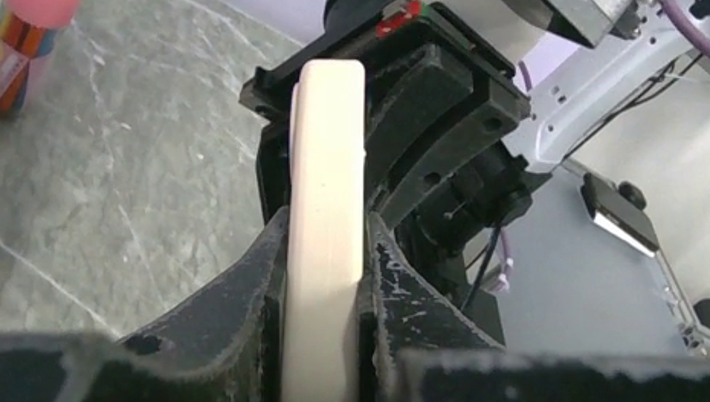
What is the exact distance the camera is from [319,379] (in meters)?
0.095

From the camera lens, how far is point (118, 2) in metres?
0.631

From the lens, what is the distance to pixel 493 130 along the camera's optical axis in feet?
0.820

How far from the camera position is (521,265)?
78.4cm

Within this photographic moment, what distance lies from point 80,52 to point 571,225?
67.7cm

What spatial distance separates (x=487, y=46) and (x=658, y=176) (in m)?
1.297

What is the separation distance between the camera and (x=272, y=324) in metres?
0.091

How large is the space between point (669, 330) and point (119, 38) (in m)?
0.795

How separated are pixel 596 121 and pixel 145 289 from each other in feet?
1.303

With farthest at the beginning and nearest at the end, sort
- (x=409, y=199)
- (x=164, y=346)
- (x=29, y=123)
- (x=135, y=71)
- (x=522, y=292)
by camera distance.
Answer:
(x=522, y=292), (x=135, y=71), (x=29, y=123), (x=409, y=199), (x=164, y=346)

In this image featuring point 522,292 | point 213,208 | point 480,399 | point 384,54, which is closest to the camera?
point 480,399

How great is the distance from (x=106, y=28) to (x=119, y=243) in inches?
9.32

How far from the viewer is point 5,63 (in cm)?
43.7

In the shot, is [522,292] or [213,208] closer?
[213,208]

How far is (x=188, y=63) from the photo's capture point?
2.103 feet

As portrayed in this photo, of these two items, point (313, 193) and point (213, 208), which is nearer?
point (313, 193)

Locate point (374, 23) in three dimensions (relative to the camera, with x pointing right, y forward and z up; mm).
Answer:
(7, 237, 65)

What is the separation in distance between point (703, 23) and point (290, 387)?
51.5 cm

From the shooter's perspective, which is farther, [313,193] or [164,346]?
[313,193]

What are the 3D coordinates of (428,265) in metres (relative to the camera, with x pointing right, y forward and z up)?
(0.072, 0.654, -0.061)

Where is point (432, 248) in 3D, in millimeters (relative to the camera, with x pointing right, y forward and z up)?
(78, 670, -46)

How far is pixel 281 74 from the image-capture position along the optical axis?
0.272 metres

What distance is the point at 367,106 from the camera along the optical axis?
0.782 feet
